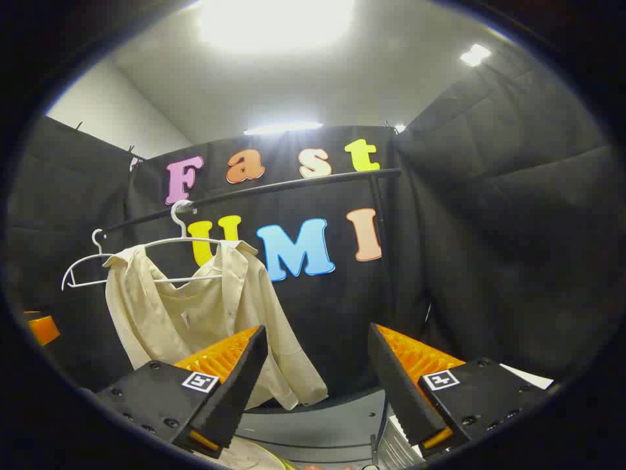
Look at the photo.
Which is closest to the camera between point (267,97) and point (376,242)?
Point (376,242)
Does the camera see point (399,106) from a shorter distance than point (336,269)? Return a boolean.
False
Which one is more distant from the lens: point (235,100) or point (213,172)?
Point (235,100)
